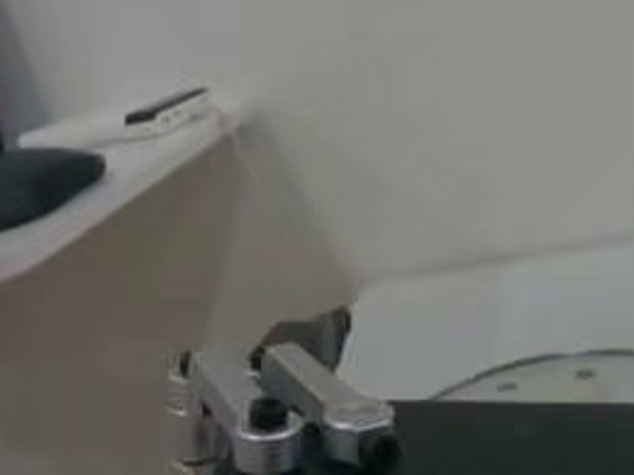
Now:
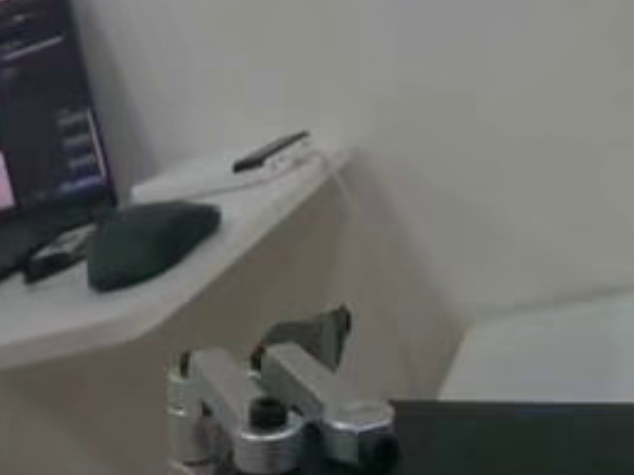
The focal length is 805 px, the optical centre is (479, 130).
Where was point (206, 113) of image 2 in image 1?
[101, 64]
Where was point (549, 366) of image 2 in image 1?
[434, 326]
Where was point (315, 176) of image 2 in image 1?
[211, 133]
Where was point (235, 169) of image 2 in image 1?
[127, 121]
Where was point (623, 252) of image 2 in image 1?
[513, 219]
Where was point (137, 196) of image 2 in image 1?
[22, 144]
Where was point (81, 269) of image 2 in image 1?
out of view
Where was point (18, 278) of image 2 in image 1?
out of view
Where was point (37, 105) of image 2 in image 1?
out of view
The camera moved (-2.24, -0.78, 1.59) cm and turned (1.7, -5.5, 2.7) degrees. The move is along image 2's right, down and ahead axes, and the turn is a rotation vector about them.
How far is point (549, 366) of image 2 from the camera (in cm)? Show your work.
Match in image 1: (434, 326)
Lens distortion: small
With the camera's turn undone = (434, 326) rotated by (-1.7, 5.5, -2.7) degrees = (521, 352)
Parallax in x = 521 - 549 = -28 px
Pixels from centre = 521 - 479 = 42 px
Depth = (focal length * move right - pixels from centre * move ahead) / parallax = (805 * (-2.24) - 42 * 1.59) / (-28) = (-1803.2 - 66.78) / (-28) = -1869.98 / (-28) = 66.8 cm
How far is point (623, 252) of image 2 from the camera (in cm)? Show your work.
Match in image 1: (513, 219)
Lens distortion: small
With the camera's turn undone = (513, 219) rotated by (-1.7, 5.5, -2.7) degrees = (596, 241)
Parallax in x = 596 - 623 = -27 px
Pixels from centre = 596 - 479 = 117 px
Depth = (focal length * move right - pixels from centre * move ahead) / parallax = (805 * (-2.24) - 117 * 1.59) / (-27) = (-1803.2 - 186.03) / (-27) = -1989.23 / (-27) = 73.7 cm
